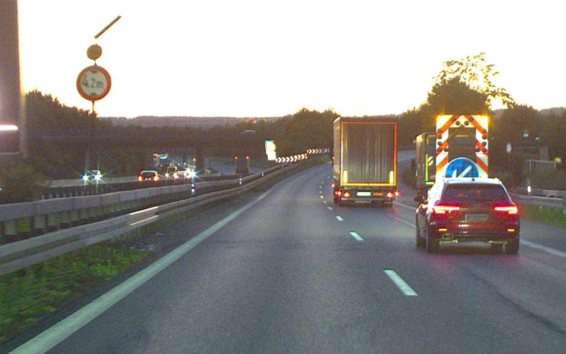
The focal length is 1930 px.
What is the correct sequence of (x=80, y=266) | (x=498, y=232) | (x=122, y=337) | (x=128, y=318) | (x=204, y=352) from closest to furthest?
(x=204, y=352)
(x=122, y=337)
(x=128, y=318)
(x=80, y=266)
(x=498, y=232)

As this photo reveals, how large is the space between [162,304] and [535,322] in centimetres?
479

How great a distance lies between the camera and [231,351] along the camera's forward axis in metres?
16.8

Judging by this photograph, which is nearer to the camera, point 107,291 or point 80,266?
point 107,291

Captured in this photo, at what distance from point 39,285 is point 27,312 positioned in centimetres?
180

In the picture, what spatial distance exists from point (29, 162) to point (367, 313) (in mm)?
8155

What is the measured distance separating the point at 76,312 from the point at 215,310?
1549mm

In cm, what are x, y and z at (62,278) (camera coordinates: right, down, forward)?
(-293, 134, 2567)

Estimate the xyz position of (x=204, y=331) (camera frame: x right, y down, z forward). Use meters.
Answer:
(-0.77, 1.49, 18.82)

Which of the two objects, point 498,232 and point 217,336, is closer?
point 217,336

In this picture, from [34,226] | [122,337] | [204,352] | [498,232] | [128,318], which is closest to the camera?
[204,352]

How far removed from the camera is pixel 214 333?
739 inches

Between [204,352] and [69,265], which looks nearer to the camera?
[204,352]

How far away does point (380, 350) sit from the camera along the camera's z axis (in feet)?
55.2

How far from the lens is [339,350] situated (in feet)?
55.3

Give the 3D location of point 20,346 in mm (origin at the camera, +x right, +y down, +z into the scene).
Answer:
(-2348, 1500, 17268)

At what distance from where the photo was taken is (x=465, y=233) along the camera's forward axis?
35.2 metres

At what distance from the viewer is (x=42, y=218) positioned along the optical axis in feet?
82.7

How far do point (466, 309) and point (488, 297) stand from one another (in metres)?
2.29

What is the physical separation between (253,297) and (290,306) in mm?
1597

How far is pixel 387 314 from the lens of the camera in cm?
2079

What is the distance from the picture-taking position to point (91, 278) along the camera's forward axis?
2700 centimetres

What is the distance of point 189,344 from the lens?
17368mm
